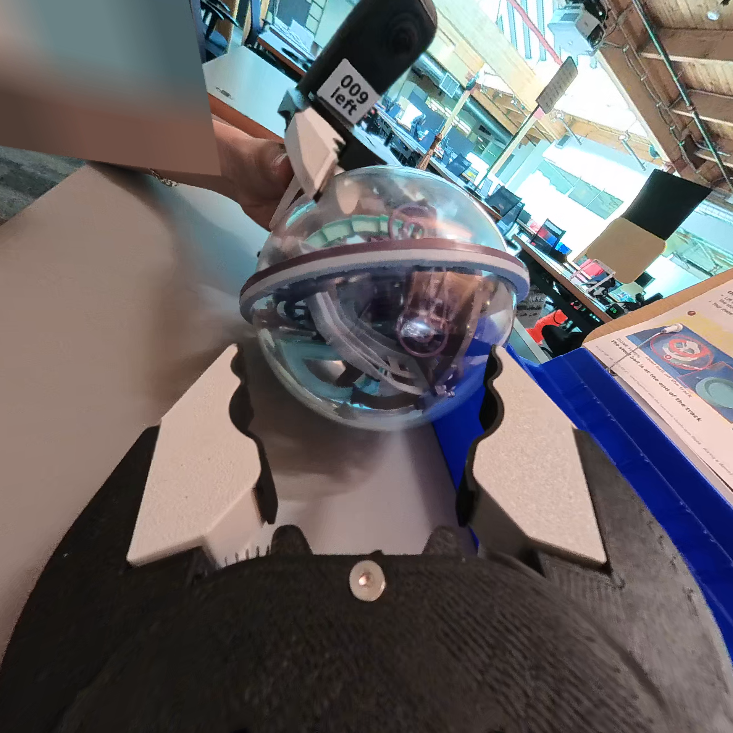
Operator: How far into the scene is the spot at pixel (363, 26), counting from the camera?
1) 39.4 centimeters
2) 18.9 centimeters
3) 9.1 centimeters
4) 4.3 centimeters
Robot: 2) 18.9 centimeters
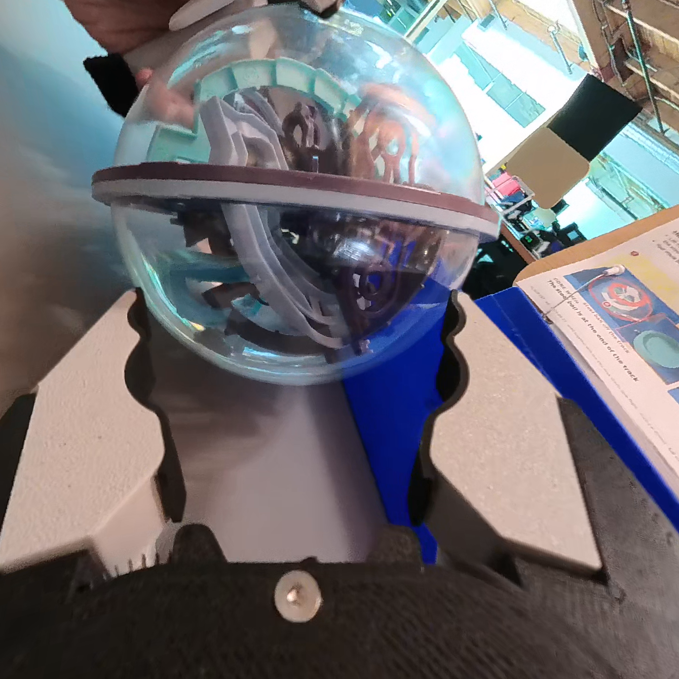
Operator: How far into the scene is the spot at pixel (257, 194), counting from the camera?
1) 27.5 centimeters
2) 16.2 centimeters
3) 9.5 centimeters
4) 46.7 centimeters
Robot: 3) 9.5 centimeters
